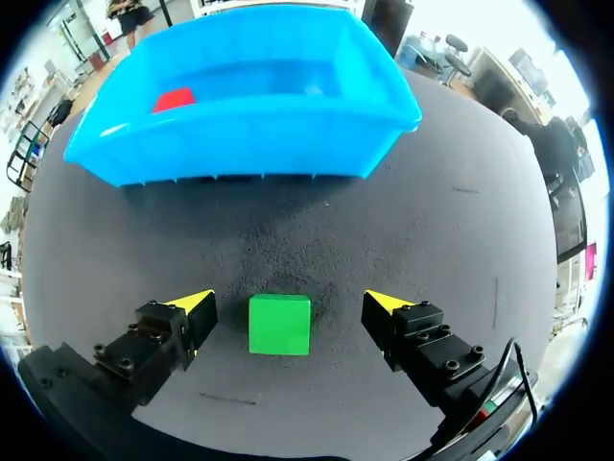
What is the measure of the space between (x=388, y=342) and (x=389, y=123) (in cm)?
9.9

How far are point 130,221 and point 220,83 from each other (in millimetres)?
157

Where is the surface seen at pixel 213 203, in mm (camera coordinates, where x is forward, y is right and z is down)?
(132, -58, -15)

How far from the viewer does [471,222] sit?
0.136 meters

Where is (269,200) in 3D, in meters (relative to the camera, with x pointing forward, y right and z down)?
(0.133, -0.018, -0.016)

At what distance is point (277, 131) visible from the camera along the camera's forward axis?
8.9 centimetres

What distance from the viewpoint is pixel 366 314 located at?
101mm

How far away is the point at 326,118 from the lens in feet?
0.264

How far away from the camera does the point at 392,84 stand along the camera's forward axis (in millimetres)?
80

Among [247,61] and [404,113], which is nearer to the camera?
[404,113]

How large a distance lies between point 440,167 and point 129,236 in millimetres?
273

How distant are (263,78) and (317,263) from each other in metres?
0.181

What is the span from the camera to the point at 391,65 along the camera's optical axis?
0.083 meters

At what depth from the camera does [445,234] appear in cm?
13.2

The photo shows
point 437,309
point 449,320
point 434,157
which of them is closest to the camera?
point 437,309

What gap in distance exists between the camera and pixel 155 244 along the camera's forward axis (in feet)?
0.399

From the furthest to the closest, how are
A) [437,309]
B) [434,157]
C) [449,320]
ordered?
[434,157]
[449,320]
[437,309]

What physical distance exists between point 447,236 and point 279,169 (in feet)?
0.464

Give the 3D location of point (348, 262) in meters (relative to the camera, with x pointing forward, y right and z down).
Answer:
(0.125, 0.033, 0.024)

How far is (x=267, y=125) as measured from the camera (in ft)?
0.278

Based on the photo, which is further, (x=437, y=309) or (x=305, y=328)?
(x=305, y=328)

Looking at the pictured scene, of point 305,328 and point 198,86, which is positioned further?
point 198,86

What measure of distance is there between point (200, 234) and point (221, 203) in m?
0.026
